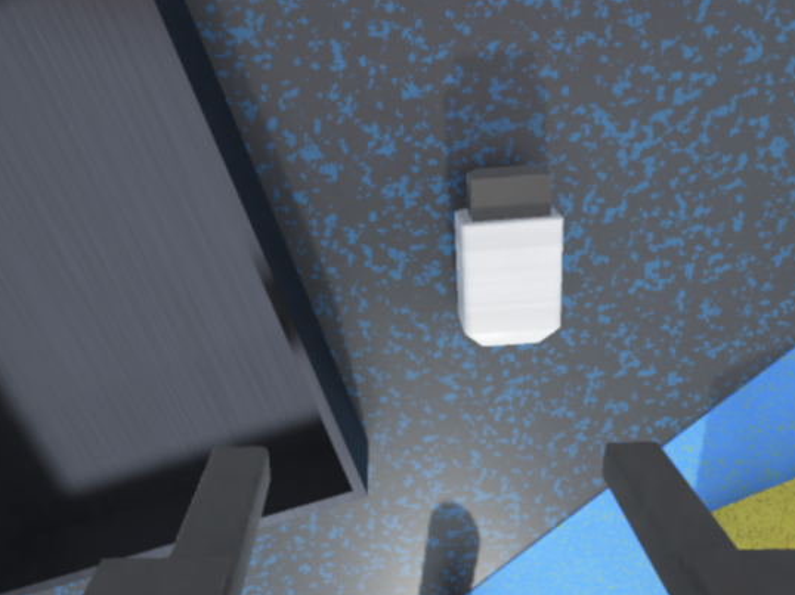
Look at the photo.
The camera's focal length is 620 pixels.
After going 26 millimetres forward, am I still short of the plug?
1. Yes
2. No
=> 1. Yes
After going 37 millimetres forward, am I still short of the tray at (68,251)?
1. No
2. Yes
=> 2. Yes
After going 30 millimetres forward, am I still short of the surface at (185,273)?
1. No
2. Yes
=> 2. Yes
After going 80 millimetres forward, am I still short of the surface at (398,251)?
1. Yes
2. No
=> 2. No
by how far is the surface at (398,251) above or below the gripper axis in the wrist cam image
1. 36 millimetres up
2. 36 millimetres down
=> 1. 36 millimetres up
